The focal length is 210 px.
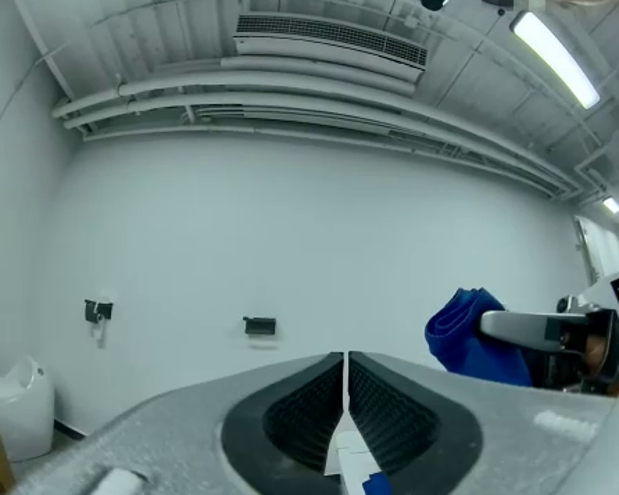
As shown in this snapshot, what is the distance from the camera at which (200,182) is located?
4.861 feet

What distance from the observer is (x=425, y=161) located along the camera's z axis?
172.4 cm

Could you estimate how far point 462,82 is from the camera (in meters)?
1.195

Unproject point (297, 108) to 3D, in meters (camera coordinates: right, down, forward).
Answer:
(-0.124, -1.084, 1.487)

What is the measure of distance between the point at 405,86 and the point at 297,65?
766mm

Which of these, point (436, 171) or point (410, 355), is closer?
point (410, 355)

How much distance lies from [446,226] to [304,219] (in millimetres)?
1168

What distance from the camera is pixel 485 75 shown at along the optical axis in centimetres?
105.5

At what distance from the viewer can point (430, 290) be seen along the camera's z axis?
1.321 meters

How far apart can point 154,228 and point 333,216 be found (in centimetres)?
126.7

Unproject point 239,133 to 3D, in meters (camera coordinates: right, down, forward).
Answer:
(-0.614, -0.951, 1.650)

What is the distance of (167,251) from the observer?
1.306 m

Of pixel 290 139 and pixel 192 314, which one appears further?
pixel 290 139

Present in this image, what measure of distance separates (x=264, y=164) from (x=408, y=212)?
1.186 meters

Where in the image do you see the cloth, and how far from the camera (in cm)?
[467, 332], 13.9 cm

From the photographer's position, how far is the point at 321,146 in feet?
5.453

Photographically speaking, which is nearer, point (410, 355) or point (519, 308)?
point (410, 355)

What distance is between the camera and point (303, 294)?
4.186ft
